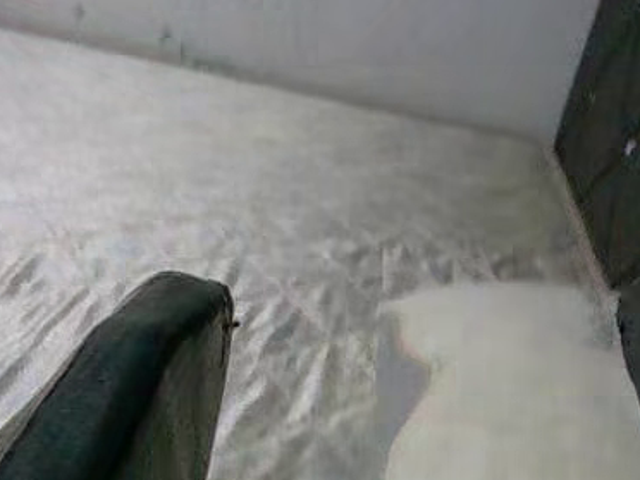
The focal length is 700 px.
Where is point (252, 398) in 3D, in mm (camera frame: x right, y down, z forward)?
(-65, 155, 684)

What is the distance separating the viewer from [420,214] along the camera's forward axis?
41.94 inches

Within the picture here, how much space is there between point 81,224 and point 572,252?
69.2cm

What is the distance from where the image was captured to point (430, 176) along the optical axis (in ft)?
3.91

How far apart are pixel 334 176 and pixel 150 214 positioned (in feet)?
1.04

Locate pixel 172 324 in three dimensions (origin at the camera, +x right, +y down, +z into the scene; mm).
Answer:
(-17, 10, 81)

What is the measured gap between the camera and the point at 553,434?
0.46 metres

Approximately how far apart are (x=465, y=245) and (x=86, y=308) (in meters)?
0.52

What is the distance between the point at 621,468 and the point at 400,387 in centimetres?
20.1

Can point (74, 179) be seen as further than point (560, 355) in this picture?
Yes

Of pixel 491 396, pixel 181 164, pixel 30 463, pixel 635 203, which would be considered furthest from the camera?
pixel 181 164

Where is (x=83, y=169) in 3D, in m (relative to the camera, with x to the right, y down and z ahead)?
(-0.339, -0.101, 1.037)

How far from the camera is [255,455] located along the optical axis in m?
0.62

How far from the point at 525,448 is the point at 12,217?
70.6 centimetres

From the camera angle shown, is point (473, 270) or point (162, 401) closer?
point (162, 401)

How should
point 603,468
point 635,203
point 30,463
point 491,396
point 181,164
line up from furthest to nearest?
point 181,164 → point 635,203 → point 491,396 → point 603,468 → point 30,463

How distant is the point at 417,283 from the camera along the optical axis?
0.90m

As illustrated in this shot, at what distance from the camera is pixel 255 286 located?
2.774ft

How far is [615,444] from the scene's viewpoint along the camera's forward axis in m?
0.45

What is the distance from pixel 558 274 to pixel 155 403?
0.97m

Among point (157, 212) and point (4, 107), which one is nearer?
point (157, 212)

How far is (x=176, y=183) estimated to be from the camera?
1.04 m

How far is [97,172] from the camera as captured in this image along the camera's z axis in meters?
1.03
